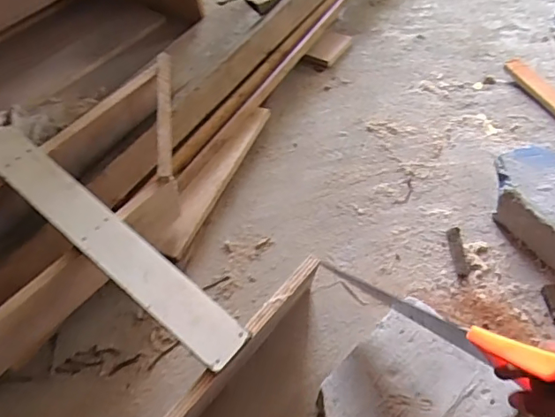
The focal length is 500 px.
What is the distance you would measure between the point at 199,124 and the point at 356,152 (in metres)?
0.31

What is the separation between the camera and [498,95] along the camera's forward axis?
3.530 ft

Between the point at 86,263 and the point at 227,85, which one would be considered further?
the point at 227,85

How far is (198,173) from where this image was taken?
37.91 inches

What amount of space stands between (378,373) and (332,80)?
691 millimetres

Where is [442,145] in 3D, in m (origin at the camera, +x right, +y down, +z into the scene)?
(0.329, -0.126, 0.997)

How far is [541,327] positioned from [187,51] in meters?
0.92

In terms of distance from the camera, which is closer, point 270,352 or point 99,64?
point 270,352

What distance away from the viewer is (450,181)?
0.94 m

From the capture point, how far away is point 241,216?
93.5 cm

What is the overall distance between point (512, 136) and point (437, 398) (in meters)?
0.59

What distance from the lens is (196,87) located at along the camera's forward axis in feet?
3.16

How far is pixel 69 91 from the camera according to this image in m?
1.13

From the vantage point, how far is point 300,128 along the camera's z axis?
1058 millimetres

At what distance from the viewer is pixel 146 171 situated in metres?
0.87

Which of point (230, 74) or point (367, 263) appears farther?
point (230, 74)

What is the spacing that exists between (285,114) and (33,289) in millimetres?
597

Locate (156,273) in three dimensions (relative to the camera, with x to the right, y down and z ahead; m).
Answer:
(-0.165, 0.089, 0.696)

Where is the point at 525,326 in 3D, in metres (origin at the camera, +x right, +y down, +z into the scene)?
(0.376, 0.178, 0.755)

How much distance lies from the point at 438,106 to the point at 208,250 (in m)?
0.58

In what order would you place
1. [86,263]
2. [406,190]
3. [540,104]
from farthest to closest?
[540,104], [406,190], [86,263]

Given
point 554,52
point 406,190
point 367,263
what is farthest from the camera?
point 554,52

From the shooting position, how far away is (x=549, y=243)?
0.81 m
